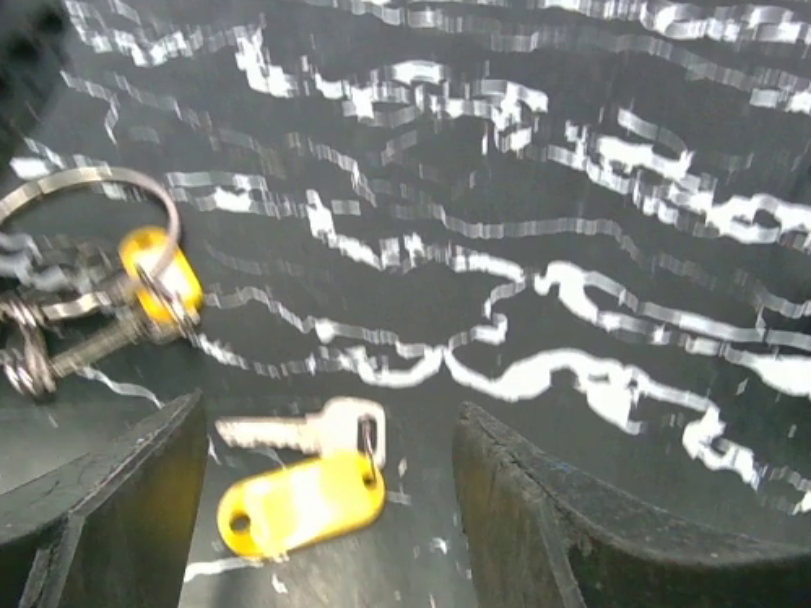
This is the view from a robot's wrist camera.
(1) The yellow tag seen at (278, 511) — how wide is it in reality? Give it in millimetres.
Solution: About 23 mm, judging by the image.
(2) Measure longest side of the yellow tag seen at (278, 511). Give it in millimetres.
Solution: I'd say 49 mm.
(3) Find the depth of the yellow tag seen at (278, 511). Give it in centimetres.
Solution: Approximately 18.1 cm.
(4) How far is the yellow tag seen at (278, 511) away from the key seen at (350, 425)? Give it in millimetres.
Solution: About 36 mm, straight-line.
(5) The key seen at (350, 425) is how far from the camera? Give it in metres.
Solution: Approximately 0.200 m.
